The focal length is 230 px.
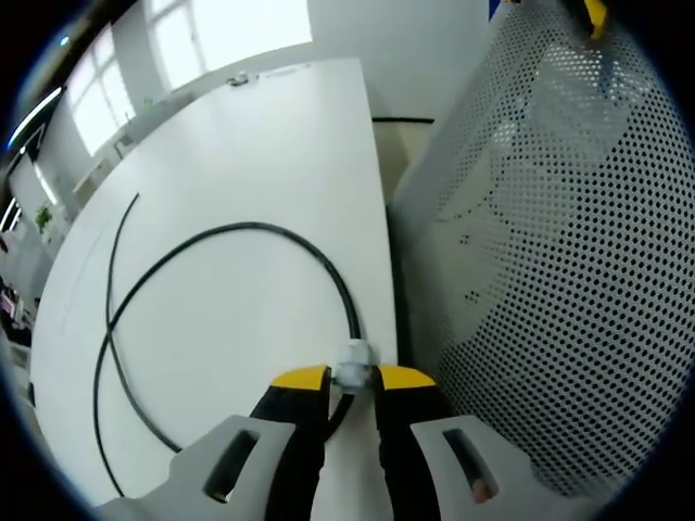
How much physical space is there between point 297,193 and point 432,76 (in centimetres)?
225.6

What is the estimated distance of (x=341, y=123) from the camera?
0.328 metres

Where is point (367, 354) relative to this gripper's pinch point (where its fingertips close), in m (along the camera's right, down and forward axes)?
(0.006, -0.008, 0.004)

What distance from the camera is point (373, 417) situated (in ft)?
0.363

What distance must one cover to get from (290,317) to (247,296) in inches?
1.62

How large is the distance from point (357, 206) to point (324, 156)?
10.7 centimetres

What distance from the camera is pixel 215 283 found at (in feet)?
0.556

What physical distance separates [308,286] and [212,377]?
100 mm

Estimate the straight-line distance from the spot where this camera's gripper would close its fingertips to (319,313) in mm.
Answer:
50

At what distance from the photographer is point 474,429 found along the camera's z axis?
0.151 ft

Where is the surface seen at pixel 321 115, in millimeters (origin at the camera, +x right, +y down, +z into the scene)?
(-54, -272, 359)

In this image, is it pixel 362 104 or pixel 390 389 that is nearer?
pixel 390 389

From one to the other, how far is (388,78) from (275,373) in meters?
2.339

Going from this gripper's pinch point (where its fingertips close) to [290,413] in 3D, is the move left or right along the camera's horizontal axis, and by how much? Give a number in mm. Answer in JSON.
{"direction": "left", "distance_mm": 24}

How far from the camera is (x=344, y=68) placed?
0.763m

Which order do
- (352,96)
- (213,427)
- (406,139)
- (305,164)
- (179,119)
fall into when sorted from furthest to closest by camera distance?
(406,139)
(179,119)
(352,96)
(305,164)
(213,427)

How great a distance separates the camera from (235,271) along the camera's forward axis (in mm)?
175

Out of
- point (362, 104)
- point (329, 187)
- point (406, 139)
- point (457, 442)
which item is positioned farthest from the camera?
point (406, 139)

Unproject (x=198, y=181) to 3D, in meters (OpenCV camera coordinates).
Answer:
(-0.229, -0.121, 0.273)

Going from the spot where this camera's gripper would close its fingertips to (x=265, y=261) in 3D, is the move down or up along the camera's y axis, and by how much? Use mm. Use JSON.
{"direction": "up", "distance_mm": 60}

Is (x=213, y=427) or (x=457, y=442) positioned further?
(x=213, y=427)

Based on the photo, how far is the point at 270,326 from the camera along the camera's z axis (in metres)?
0.147

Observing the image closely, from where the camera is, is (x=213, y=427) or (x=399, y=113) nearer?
(x=213, y=427)

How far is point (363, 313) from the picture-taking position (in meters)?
0.149

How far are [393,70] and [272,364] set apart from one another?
2.338m

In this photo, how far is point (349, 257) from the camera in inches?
6.88

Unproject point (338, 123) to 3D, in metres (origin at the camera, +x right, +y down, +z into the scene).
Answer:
(-0.021, -0.230, 0.328)
